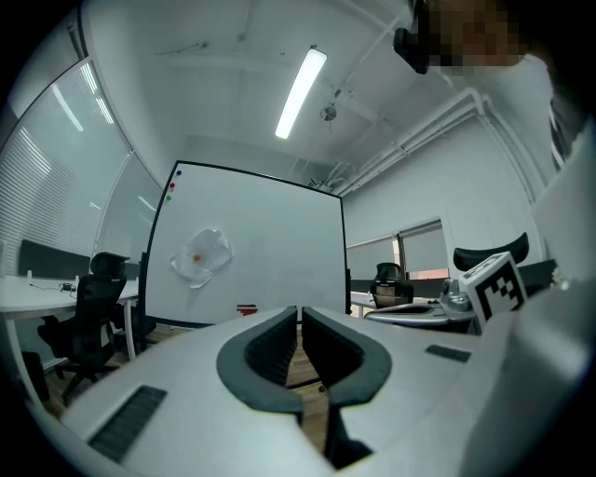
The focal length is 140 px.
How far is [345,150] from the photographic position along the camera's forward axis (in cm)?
266.9

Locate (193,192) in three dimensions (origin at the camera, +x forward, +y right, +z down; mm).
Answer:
(662, -587, -259)

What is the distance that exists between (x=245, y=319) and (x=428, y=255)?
2534 mm

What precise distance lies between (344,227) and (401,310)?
3.014ft

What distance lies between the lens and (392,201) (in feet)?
7.255

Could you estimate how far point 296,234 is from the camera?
2.828 feet

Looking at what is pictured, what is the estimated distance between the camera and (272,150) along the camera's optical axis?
2.734m

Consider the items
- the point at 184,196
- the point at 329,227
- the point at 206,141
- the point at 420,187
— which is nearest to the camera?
the point at 184,196

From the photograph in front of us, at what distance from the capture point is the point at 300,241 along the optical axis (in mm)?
859

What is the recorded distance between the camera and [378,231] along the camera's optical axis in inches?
97.77

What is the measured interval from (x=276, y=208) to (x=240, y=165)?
2.630 metres

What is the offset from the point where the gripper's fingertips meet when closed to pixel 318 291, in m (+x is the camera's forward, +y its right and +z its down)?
(0.721, 0.115, 0.271)

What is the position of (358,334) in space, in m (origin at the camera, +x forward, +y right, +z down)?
(0.064, 0.033, 0.052)

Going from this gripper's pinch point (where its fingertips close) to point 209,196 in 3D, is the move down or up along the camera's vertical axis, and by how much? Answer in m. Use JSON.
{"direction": "up", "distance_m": 0.292}

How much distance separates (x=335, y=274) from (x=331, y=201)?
0.544m

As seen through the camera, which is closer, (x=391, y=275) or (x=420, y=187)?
(x=391, y=275)

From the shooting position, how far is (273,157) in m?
2.864

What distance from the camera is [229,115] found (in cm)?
187.0

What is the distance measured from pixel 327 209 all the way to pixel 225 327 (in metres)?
1.017

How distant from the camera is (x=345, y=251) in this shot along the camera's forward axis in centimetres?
99.2

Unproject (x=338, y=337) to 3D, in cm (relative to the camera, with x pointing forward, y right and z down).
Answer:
(6.7, 2.2, 5.5)

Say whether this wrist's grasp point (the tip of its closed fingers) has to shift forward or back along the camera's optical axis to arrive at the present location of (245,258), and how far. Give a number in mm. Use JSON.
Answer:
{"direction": "forward", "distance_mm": 597}

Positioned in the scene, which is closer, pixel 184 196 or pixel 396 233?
pixel 184 196

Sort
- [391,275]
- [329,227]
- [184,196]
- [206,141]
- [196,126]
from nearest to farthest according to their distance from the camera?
[184,196] < [329,227] < [391,275] < [196,126] < [206,141]

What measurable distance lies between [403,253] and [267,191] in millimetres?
2346

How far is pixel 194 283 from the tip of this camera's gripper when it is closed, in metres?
0.708
